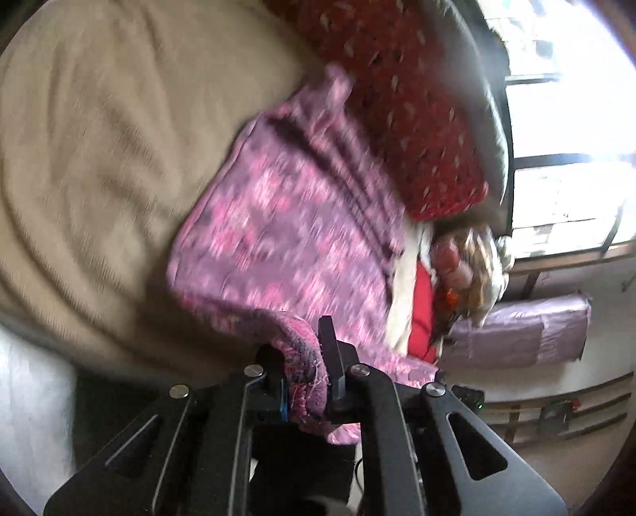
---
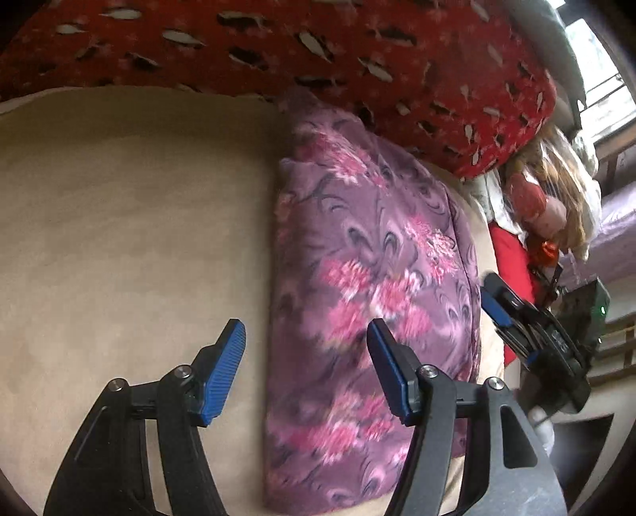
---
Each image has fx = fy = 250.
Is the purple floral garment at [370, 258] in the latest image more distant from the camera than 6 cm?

yes

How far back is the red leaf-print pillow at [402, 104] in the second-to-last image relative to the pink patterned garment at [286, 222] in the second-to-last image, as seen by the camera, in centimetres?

22.5

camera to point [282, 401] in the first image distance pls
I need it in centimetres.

6.8

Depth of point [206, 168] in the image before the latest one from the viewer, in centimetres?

19.6

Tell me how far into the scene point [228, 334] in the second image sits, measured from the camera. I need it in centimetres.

10.1

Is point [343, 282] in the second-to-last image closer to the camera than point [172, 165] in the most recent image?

no

